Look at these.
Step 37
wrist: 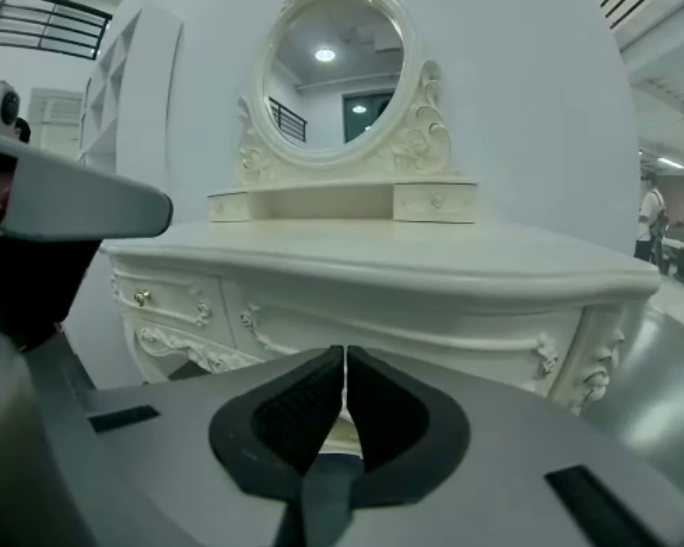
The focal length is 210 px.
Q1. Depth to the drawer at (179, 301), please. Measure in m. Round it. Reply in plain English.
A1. Measured from the camera, the drawer at (179, 301) is 0.29 m away.

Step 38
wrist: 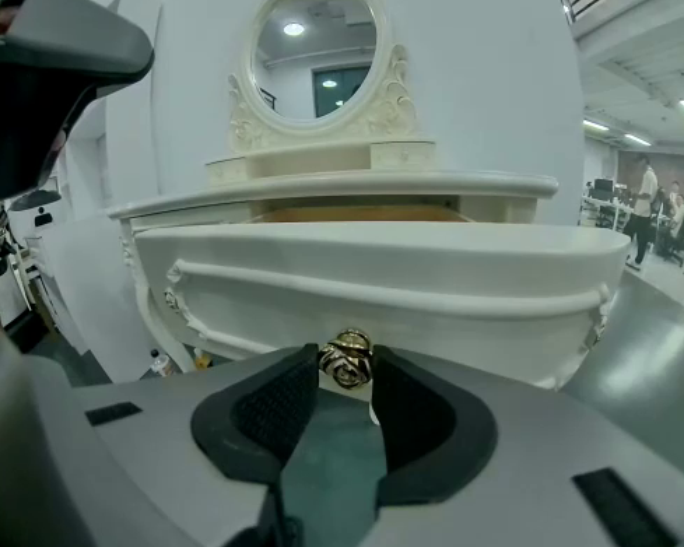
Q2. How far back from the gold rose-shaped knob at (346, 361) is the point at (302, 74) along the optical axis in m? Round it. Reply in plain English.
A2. The extra depth of the point at (302, 74) over the gold rose-shaped knob at (346, 361) is 0.43 m.

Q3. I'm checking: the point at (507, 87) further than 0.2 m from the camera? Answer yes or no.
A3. yes

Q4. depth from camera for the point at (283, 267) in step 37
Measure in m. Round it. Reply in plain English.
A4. From where the picture was taken, the point at (283, 267) in step 37 is about 0.18 m away.

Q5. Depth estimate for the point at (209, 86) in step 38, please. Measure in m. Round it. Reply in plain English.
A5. Seen from the camera, the point at (209, 86) in step 38 lies at a depth of 0.57 m.

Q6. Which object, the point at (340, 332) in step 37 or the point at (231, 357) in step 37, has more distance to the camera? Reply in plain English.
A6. Of the point at (340, 332) in step 37 and the point at (231, 357) in step 37, the one sitting further away is the point at (231, 357) in step 37.

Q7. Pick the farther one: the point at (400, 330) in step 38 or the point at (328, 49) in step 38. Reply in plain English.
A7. Comparing how far the point at (400, 330) in step 38 and the point at (328, 49) in step 38 are from the camera, the farther is the point at (328, 49) in step 38.

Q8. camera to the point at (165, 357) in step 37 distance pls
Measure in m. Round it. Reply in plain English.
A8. From where the picture was taken, the point at (165, 357) in step 37 is about 0.36 m away.

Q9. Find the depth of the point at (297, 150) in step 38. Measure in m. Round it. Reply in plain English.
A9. The point at (297, 150) in step 38 is at a depth of 0.53 m.

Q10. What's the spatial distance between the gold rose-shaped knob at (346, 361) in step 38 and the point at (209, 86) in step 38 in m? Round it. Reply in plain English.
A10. Measured point to point, the gold rose-shaped knob at (346, 361) in step 38 and the point at (209, 86) in step 38 are 1.06 m apart.

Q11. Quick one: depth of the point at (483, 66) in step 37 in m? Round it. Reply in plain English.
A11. The point at (483, 66) in step 37 lies at roughly 0.33 m from the camera.

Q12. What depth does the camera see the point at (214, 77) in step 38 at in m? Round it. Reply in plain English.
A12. The point at (214, 77) in step 38 has a depth from the camera of 0.55 m.

